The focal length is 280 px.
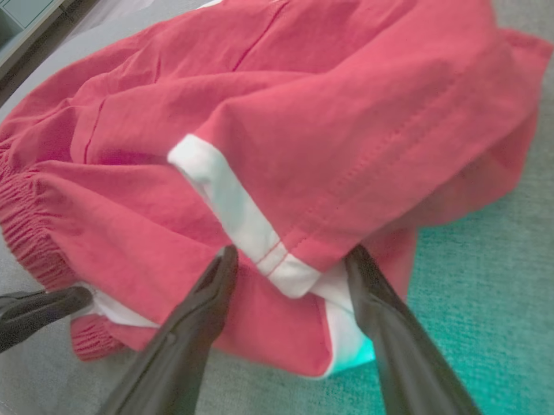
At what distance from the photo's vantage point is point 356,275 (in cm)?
8.6

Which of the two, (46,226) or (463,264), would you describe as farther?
(46,226)

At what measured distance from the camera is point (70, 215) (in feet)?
0.429

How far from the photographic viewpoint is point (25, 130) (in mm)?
190

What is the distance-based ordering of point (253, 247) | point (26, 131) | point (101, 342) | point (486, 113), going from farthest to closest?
point (26, 131) > point (101, 342) > point (253, 247) > point (486, 113)

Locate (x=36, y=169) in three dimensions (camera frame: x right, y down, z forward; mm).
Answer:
(-120, -19, 143)

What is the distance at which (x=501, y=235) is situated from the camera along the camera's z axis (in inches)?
3.70

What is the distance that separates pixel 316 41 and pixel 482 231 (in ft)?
0.330

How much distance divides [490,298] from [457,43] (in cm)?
7.7

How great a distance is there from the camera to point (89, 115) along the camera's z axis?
0.503ft

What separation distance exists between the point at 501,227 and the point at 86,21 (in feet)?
8.478

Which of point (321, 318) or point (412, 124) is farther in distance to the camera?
point (321, 318)

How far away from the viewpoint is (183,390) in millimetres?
61

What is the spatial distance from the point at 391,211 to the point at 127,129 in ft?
0.392

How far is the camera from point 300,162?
0.271ft

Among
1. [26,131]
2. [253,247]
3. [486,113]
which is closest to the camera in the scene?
[486,113]

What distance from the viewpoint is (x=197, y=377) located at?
69 mm

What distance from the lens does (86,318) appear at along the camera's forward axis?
135 mm

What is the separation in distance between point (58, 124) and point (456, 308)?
0.229m

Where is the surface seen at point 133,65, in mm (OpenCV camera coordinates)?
(-82, -81, 170)

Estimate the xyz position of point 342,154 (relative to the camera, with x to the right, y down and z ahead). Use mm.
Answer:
(18, -15, 79)
